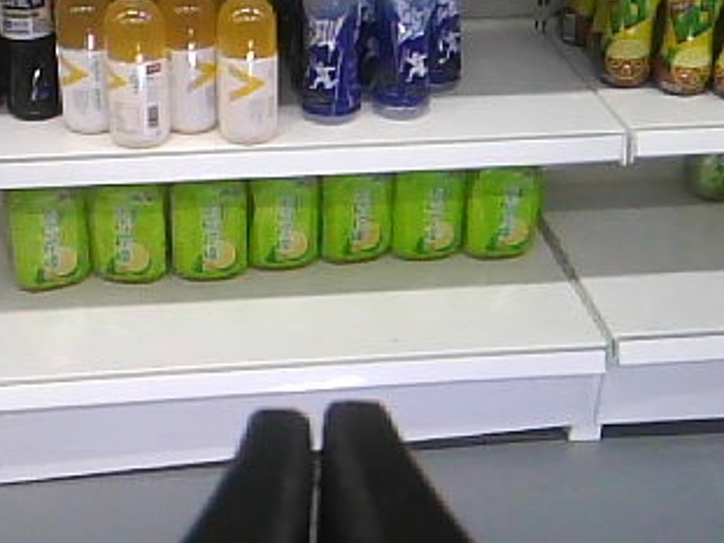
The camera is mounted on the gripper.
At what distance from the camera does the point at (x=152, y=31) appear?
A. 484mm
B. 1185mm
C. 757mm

B.

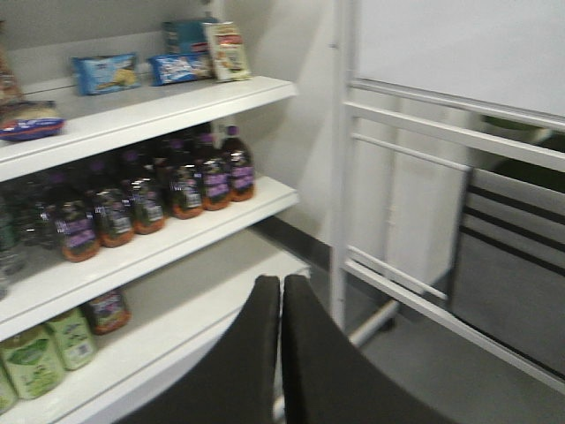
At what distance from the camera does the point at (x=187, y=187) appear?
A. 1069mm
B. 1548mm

A.

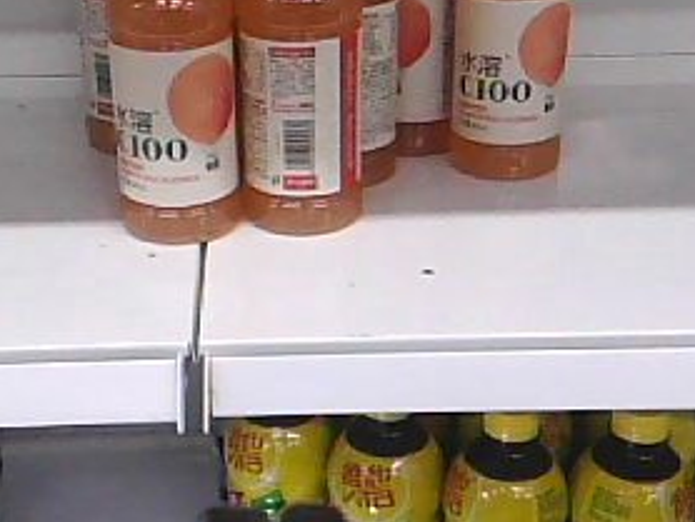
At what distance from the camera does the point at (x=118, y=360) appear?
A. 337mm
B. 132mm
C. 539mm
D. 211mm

C.

